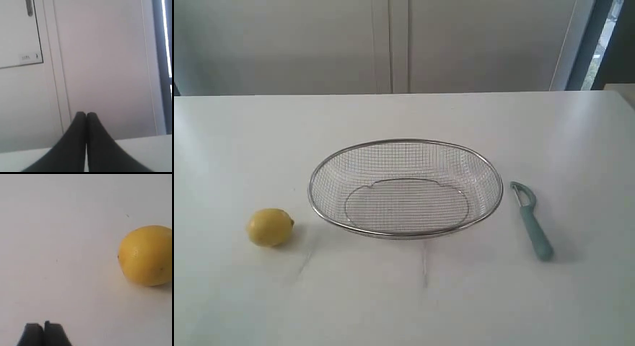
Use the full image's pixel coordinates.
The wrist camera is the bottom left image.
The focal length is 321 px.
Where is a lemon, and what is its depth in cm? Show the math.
Location: (154, 254)
Edge pixels: (153, 225), (153, 286)
Span in the image = 286 − 225 = 61 px
Real span ≈ 5.6 cm
Distance = focal length × real span / span in the image = 321 × 5.6 / 61 = 29.5 cm
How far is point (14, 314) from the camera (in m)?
0.290
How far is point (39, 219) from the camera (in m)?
0.406
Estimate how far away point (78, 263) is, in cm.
33.9
